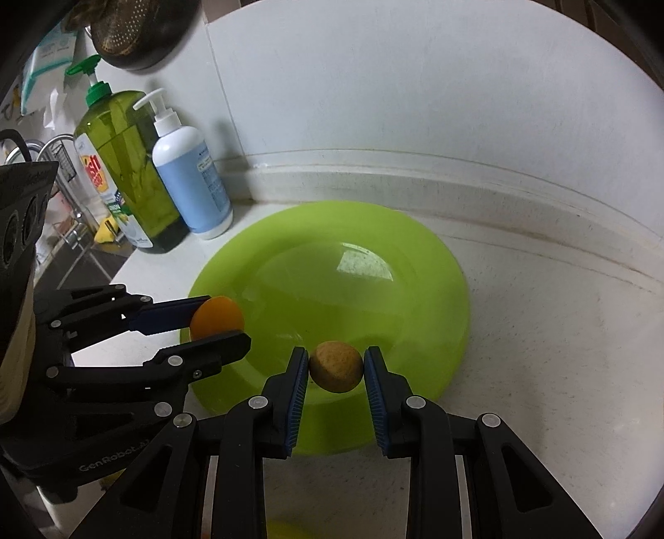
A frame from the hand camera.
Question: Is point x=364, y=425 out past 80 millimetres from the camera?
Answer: yes

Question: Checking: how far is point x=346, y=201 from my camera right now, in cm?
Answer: 24.6

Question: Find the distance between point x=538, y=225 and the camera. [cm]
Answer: 20.5

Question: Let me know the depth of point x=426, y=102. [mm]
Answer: 174

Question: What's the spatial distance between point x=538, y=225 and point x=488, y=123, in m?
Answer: 0.120

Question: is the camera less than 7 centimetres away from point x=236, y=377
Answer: no

